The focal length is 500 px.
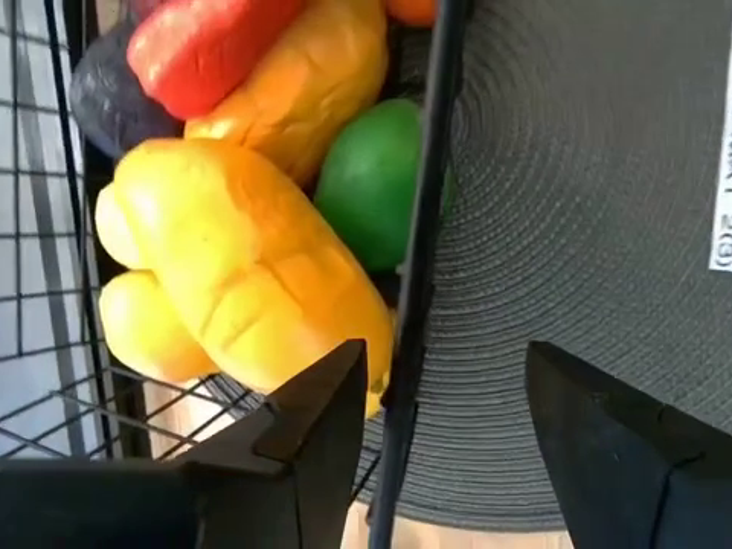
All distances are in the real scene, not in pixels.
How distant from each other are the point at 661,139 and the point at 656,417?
5.73 inches

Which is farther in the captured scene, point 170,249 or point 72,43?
point 72,43

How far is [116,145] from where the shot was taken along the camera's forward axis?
210 millimetres

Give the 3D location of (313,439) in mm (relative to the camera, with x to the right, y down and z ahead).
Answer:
(-7, 22, 66)

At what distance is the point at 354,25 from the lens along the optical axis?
17.0 cm

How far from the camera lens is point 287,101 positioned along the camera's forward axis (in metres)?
0.172

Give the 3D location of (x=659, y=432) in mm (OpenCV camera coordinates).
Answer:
(40, 21, 63)

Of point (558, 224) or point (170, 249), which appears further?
point (558, 224)

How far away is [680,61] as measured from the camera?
0.169 m

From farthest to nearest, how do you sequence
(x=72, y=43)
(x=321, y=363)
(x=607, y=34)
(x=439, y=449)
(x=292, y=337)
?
1. (x=72, y=43)
2. (x=439, y=449)
3. (x=607, y=34)
4. (x=292, y=337)
5. (x=321, y=363)

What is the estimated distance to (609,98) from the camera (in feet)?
0.592

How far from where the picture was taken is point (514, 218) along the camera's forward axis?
0.201 metres

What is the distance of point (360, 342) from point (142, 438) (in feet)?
0.836

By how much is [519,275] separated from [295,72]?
11.7 centimetres

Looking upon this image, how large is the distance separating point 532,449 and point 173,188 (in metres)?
0.176

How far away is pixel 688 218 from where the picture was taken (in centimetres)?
17.4

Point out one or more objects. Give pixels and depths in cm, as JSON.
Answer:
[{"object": "yellow lemon", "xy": [232, 282], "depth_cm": 15.5}, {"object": "red chili", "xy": [194, 43], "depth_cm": 16.2}, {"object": "orange mango", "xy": [307, 80], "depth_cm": 17.1}, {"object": "green fruit", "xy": [374, 186], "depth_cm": 17.4}]

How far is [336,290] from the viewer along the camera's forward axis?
15.8cm
